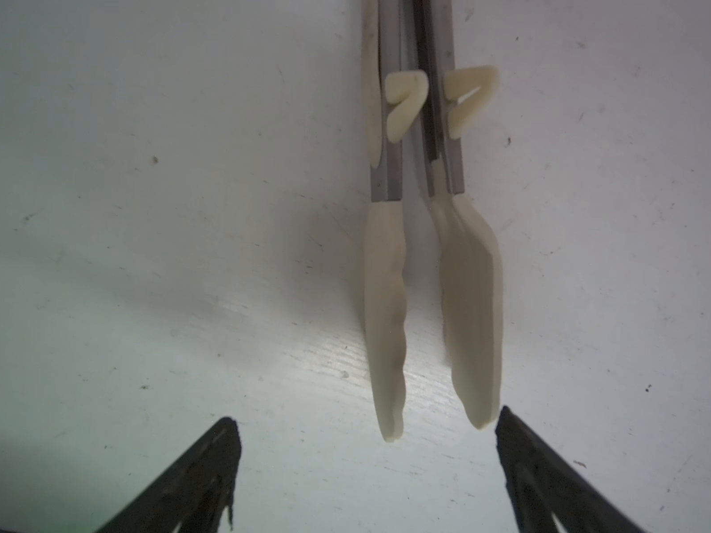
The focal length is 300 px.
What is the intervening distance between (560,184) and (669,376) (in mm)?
122

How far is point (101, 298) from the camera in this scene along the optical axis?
0.128m

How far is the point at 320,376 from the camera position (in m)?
0.142

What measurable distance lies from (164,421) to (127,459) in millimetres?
25

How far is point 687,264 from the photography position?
14.2cm

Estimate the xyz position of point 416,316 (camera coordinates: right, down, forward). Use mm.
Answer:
(29, 22, 139)

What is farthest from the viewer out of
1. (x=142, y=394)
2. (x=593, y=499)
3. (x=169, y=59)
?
(x=142, y=394)

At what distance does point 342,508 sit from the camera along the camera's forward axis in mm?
157

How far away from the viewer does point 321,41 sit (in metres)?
0.115

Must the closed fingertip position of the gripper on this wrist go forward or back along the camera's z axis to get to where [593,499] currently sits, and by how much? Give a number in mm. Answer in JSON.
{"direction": "back", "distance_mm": 36}

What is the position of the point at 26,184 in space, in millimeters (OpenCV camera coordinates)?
(-124, -29, 118)

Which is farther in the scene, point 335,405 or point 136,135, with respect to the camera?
point 335,405

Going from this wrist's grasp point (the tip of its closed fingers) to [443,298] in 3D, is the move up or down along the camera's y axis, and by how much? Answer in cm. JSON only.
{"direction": "up", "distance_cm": 3.5}

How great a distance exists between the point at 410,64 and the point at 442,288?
8.8cm

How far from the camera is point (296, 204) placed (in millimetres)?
126

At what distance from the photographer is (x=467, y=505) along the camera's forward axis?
0.163m

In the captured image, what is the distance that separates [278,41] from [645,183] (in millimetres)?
172

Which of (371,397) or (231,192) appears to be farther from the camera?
(371,397)

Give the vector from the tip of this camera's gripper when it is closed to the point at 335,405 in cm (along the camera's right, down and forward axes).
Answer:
(-1.4, 1.3, 5.0)

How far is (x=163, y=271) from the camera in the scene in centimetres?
12.8

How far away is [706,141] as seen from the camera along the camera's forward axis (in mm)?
131

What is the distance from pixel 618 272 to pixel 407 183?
11.4cm

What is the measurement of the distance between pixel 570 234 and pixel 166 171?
0.177 m

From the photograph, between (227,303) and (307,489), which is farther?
(307,489)

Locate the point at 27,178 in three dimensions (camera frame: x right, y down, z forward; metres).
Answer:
(-0.123, -0.031, 0.118)

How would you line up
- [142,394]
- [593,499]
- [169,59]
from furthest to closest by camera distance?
[142,394] → [169,59] → [593,499]

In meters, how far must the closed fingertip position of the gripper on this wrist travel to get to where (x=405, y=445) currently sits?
0.070
